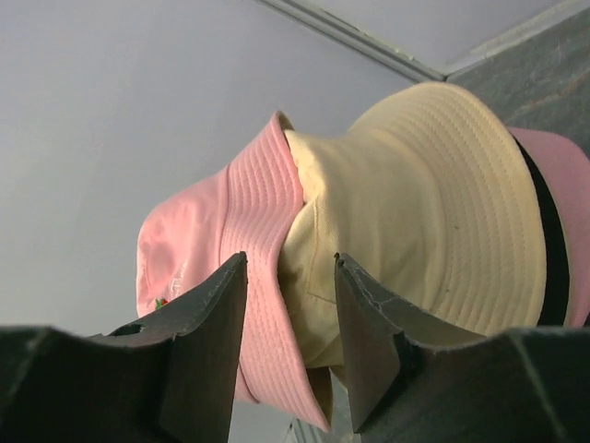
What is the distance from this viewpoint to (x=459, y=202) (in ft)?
0.71

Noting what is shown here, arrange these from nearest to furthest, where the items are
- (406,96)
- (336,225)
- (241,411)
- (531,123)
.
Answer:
(336,225), (406,96), (531,123), (241,411)

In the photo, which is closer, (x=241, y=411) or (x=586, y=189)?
(x=586, y=189)

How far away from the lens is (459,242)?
0.21 m

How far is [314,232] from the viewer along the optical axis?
19.4 cm

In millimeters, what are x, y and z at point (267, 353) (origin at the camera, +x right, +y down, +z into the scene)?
(-16, 76, 207)

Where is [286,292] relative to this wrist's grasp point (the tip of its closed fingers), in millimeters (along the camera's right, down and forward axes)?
(-3, 22, 50)

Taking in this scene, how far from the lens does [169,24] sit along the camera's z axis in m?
0.67

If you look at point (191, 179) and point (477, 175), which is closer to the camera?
point (477, 175)

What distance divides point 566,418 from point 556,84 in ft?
1.70

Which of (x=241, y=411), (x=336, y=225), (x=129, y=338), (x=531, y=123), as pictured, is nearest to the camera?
(x=129, y=338)

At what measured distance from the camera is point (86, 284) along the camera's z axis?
672 millimetres

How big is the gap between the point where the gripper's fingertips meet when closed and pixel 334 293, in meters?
0.06

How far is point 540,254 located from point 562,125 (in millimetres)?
272

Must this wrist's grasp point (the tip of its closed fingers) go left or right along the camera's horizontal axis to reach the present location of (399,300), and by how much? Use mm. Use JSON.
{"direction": "right", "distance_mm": 30}

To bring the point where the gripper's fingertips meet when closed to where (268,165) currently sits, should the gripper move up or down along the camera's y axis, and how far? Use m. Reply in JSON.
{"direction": "up", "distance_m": 0.054}

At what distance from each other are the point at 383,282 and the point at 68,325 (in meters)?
0.69

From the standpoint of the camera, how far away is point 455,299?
0.676 feet

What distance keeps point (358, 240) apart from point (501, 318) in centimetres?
9.5

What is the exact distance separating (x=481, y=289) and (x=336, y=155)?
116 mm

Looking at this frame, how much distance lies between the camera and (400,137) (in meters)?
0.24

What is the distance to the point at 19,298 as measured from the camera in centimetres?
65.1

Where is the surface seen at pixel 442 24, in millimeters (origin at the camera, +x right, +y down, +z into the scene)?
(244, -328, 589)

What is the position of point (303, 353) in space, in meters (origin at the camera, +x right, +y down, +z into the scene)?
(0.005, 0.076, 0.208)

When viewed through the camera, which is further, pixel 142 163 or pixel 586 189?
pixel 142 163

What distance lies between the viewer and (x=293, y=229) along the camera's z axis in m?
0.20
